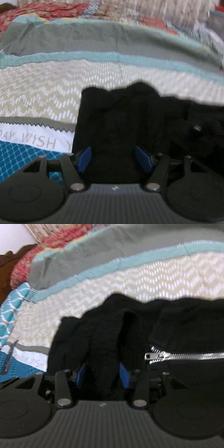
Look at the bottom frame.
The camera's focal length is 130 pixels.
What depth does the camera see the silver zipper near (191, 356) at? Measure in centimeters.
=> 14.0 centimeters
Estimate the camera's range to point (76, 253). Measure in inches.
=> 22.6 inches
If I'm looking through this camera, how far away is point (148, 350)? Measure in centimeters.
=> 17.3 centimeters
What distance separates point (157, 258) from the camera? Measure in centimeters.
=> 32.4 centimeters
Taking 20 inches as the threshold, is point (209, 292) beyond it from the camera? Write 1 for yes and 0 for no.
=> 0
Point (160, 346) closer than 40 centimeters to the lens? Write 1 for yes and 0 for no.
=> 1
